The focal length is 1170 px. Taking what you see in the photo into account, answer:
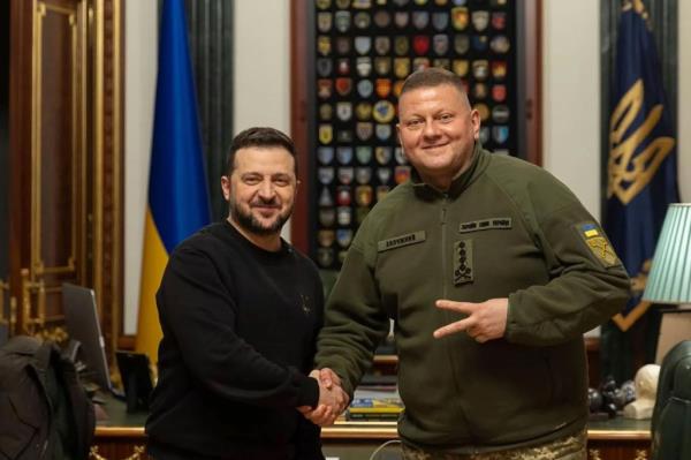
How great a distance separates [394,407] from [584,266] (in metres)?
1.43

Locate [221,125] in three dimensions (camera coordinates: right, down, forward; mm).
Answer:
(-536, -454, 5082)

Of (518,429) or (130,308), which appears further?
(130,308)

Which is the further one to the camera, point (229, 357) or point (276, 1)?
point (276, 1)

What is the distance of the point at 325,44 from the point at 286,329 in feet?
9.13

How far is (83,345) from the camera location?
4.27 m

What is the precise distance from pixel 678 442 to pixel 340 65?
11.1 feet

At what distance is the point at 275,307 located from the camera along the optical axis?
8.38 feet

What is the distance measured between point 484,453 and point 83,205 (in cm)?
298

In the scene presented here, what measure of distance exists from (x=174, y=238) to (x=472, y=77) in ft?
4.89

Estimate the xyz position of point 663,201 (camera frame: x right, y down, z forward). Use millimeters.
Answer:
(1323, -120, 4879)

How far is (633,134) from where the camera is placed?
4.84m

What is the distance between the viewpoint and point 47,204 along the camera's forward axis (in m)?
4.78

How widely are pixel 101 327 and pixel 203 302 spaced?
275cm

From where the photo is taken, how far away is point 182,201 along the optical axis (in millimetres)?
4816

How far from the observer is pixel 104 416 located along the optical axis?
378 cm

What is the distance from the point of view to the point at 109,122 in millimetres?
5039

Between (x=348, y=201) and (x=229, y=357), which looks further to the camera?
(x=348, y=201)

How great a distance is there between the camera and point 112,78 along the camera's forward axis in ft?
16.5

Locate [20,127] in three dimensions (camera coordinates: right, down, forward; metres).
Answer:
(-1.21, -0.38, 4.37)

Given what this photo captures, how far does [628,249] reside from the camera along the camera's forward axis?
484cm
